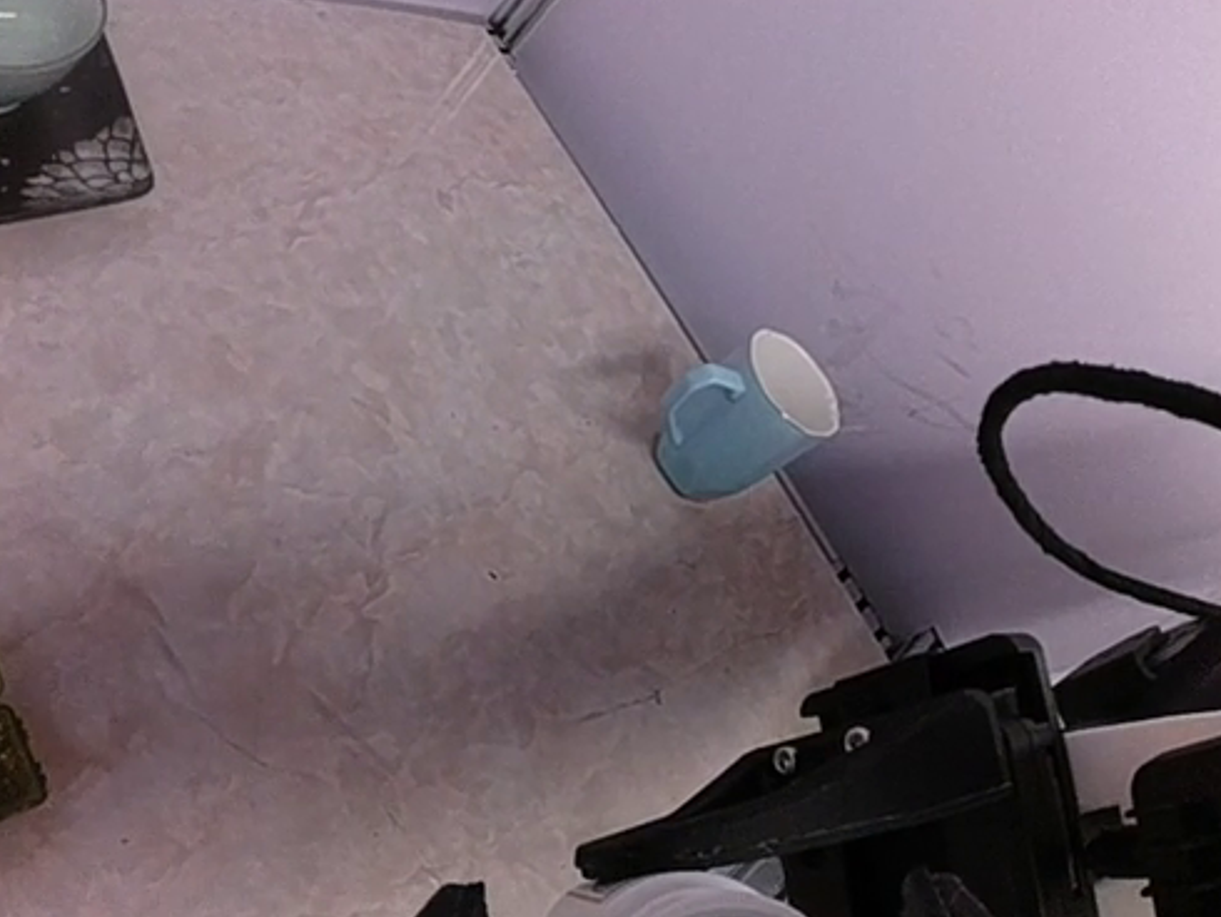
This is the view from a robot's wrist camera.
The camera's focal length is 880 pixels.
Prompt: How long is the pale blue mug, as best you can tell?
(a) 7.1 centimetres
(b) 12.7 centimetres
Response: (b) 12.7 centimetres

